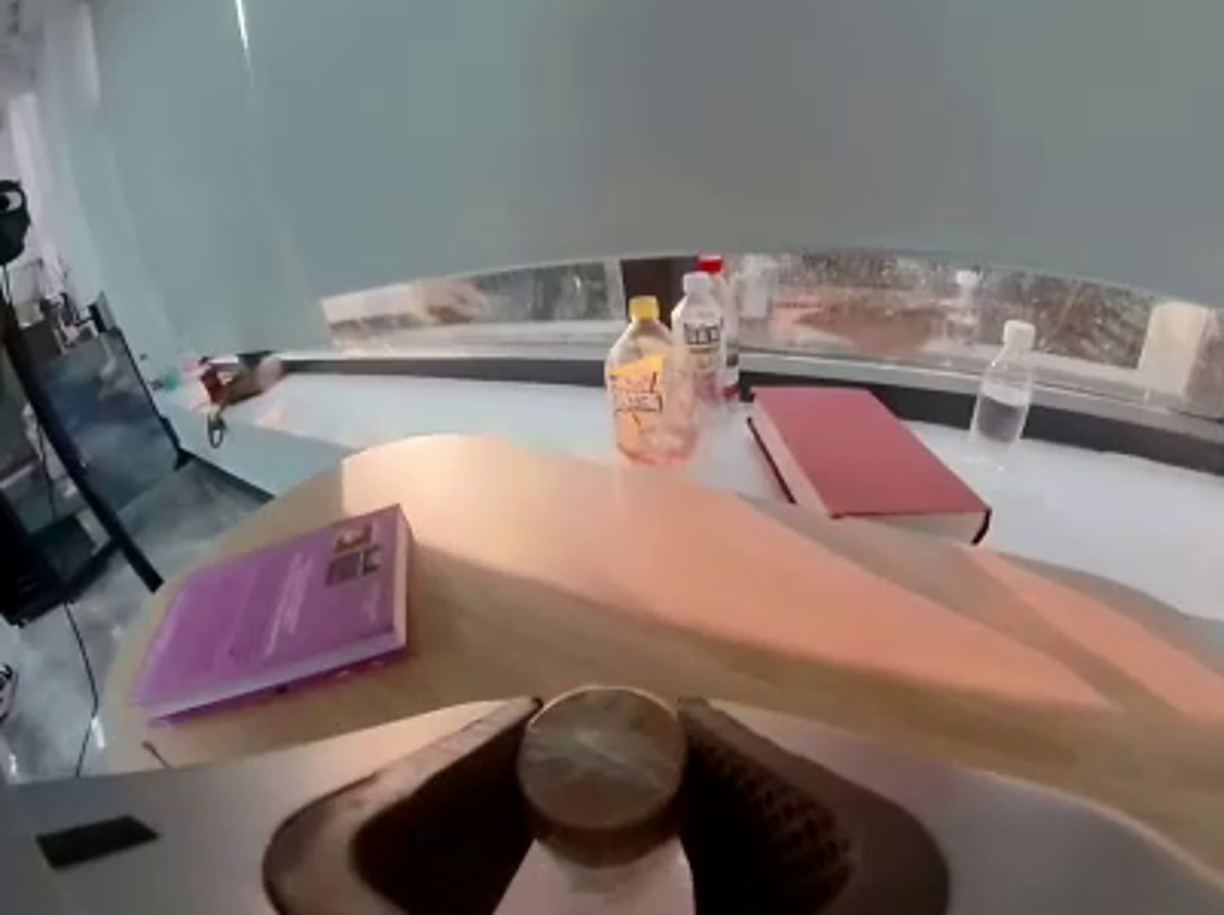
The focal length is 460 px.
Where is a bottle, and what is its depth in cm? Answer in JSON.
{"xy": [648, 382], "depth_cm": 49.7}
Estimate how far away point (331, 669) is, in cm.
28.0
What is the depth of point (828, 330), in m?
0.748
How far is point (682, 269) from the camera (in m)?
0.590
